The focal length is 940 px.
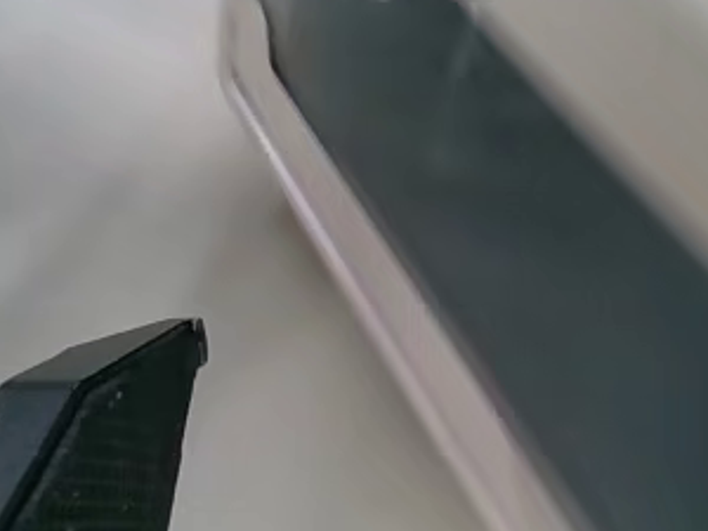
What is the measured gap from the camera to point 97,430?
0.252 feet

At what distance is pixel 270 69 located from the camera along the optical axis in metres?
0.236

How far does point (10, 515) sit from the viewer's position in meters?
0.065

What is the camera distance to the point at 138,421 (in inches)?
3.37

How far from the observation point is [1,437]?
0.236 ft

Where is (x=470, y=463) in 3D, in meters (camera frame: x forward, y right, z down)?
(0.189, 0.024, 0.040)

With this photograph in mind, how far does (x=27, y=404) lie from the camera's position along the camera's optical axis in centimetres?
7.5

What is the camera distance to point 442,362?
19.8 centimetres

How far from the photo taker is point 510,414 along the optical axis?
0.189m

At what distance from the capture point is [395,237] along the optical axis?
0.215 meters
